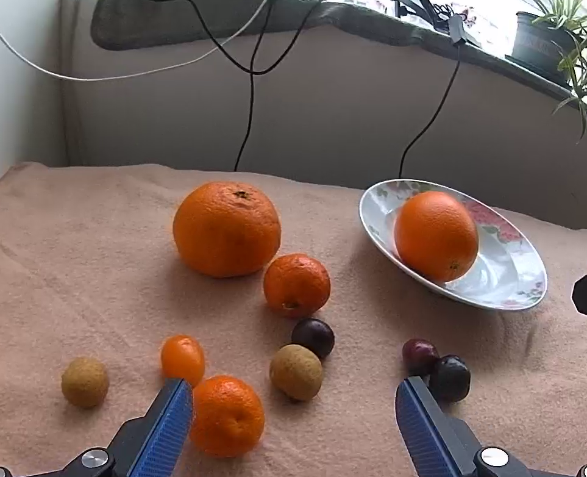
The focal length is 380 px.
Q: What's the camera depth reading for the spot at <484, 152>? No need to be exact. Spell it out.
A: Fifty-three centimetres.
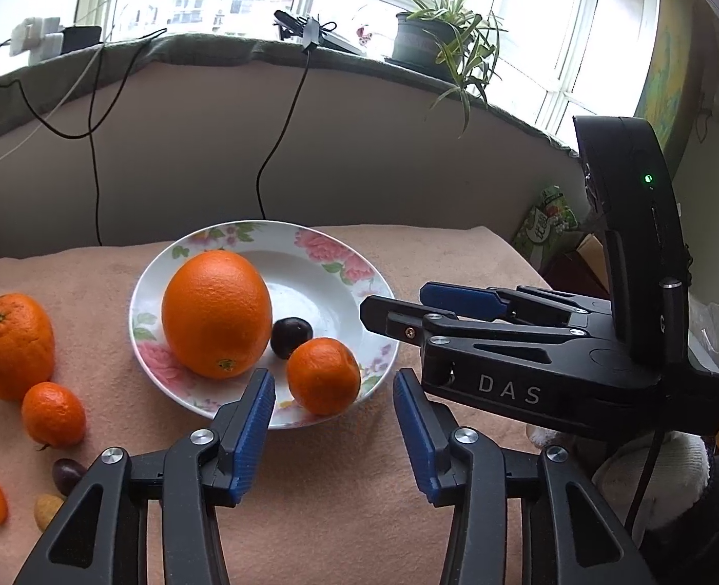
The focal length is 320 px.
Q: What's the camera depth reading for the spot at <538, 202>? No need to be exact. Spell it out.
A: Seventy-two centimetres.
